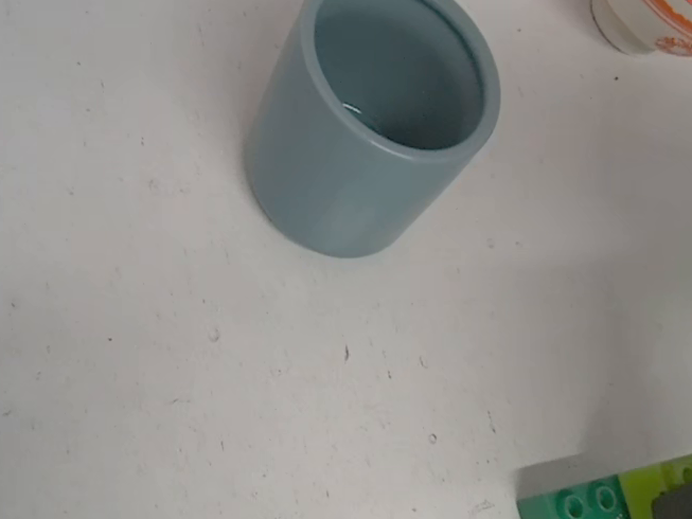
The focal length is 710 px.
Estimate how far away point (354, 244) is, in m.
0.288
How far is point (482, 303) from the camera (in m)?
0.317
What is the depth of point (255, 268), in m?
0.282
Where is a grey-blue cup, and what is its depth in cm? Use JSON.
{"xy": [385, 93], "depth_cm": 29.1}
